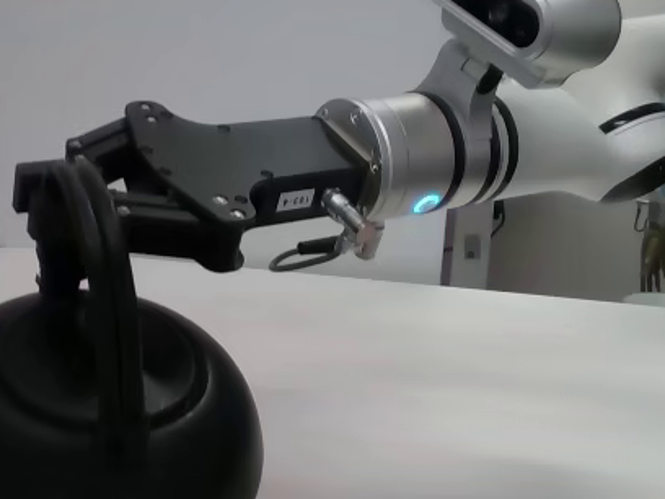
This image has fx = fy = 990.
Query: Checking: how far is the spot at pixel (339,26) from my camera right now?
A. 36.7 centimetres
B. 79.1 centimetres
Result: B. 79.1 centimetres
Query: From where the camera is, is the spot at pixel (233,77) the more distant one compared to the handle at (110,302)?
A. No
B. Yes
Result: B. Yes
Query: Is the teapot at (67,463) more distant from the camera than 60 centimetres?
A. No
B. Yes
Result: A. No
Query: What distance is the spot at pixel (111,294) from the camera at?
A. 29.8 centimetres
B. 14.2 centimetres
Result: A. 29.8 centimetres
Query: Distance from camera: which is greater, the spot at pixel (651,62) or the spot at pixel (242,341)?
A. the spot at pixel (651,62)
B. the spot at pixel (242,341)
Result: B. the spot at pixel (242,341)
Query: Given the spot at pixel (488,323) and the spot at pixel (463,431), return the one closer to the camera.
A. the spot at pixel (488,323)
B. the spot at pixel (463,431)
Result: B. the spot at pixel (463,431)
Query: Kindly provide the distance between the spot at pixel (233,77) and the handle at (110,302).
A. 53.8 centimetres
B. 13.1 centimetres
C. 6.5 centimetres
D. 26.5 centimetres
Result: A. 53.8 centimetres
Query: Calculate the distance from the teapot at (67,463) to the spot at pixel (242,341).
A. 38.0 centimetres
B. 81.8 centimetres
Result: A. 38.0 centimetres
